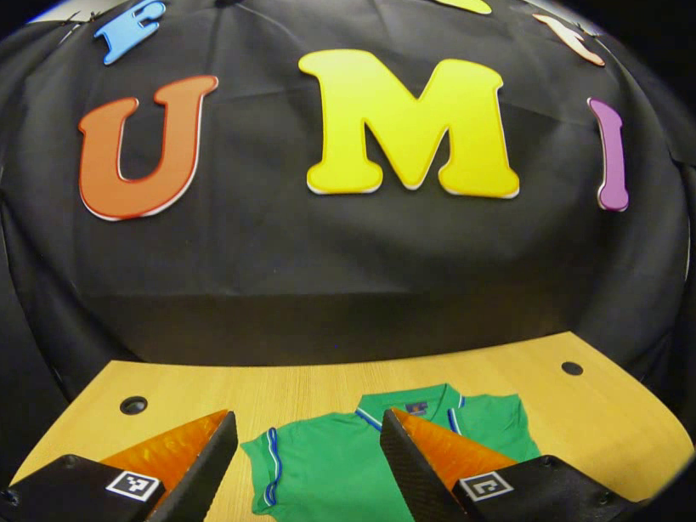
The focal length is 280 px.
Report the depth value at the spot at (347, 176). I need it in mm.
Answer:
366 millimeters
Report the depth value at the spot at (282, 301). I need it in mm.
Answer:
415 millimeters
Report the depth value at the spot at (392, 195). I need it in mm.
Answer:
384 millimeters
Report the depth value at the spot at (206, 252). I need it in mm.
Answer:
371 millimeters
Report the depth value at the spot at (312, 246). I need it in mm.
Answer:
395 millimeters
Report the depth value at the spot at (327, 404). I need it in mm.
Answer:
378 millimeters
